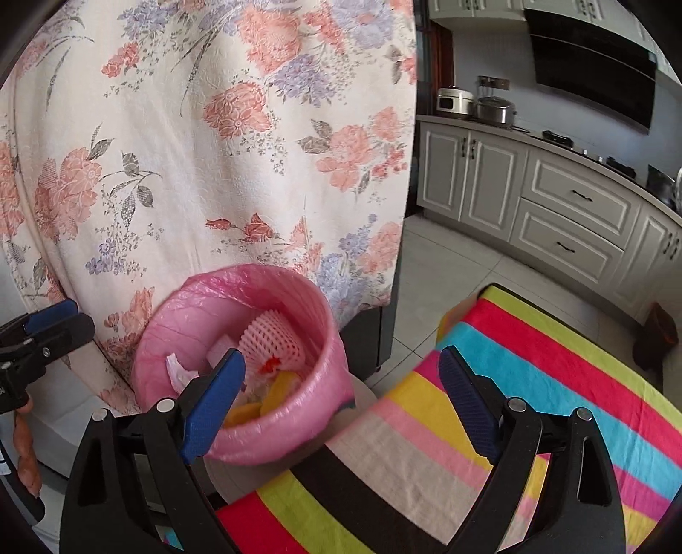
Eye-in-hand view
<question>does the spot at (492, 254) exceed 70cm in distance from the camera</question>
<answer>Yes.</answer>
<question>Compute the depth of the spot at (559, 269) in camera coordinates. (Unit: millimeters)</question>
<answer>1181</answer>
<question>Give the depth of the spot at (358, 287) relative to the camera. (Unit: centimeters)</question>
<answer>56.7</answer>
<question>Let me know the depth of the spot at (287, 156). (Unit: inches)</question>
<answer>12.5</answer>
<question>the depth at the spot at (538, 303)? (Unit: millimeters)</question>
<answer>1152</answer>
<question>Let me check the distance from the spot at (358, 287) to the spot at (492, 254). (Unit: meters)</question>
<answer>1.357</answer>
